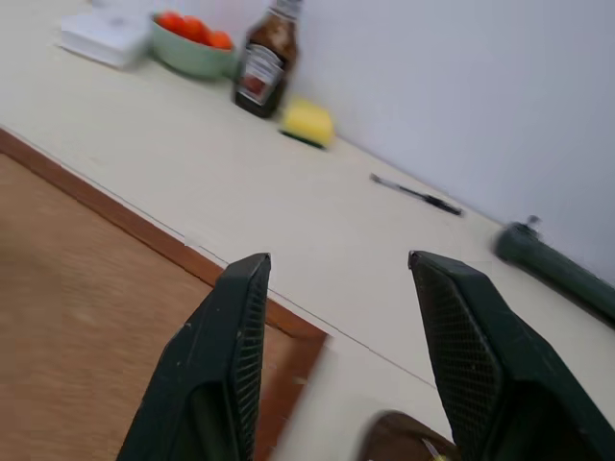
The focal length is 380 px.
Depth ordering question: the dark red-brown tray at column 388, row 434 in front of pixel column 170, row 230 relative to the camera?
(a) Yes
(b) No
Answer:
(a)
Which one is less deep in the scene, pixel column 367, row 188 or pixel column 480, row 290?
(a) pixel column 480, row 290
(b) pixel column 367, row 188
Answer:
(a)
With pixel column 270, row 422 as zero, what's the depth of pixel column 495, row 261?
(a) 30 cm
(b) 61 cm
Answer:
(a)
What's the depth of pixel column 72, row 194 in this frame?
(a) 43 cm
(b) 25 cm
Answer:
(b)
Let me know the depth of pixel column 258, row 91.
(a) 12 cm
(b) 116 cm
(c) 54 cm
(d) 25 cm
Answer:
(c)
